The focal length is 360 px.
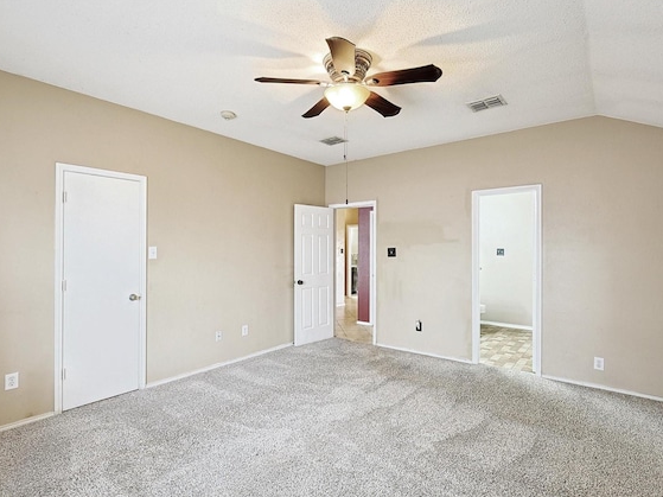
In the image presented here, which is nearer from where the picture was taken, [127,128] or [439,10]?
[439,10]

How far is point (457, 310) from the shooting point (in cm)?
442

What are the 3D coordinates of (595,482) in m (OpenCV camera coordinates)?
(1.55, 1.38, 2.11)

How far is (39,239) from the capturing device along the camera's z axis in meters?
2.86

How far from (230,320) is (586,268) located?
392 centimetres

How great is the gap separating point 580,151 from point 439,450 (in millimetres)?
3196

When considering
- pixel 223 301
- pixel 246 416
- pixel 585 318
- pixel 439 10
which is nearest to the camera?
pixel 439 10

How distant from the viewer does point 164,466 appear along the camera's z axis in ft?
7.33

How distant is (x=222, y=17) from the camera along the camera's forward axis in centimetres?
205

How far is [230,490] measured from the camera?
2.02 meters

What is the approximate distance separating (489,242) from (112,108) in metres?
6.18

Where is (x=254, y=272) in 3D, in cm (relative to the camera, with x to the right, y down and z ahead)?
(-101, 31, 464)

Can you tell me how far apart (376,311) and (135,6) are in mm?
4250

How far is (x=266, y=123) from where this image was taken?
3.84 m

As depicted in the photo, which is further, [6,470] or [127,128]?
[127,128]

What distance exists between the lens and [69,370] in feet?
9.90

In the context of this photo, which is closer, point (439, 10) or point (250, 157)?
point (439, 10)

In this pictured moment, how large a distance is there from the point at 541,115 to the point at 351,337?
3853 mm

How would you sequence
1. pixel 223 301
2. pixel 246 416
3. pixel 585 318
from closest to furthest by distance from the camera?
pixel 246 416 → pixel 585 318 → pixel 223 301

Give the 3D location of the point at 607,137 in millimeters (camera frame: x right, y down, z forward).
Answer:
(2682, -1083, 3490)

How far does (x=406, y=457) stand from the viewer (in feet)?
7.71

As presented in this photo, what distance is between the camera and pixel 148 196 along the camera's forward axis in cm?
357

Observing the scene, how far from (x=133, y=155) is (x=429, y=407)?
3.63 metres
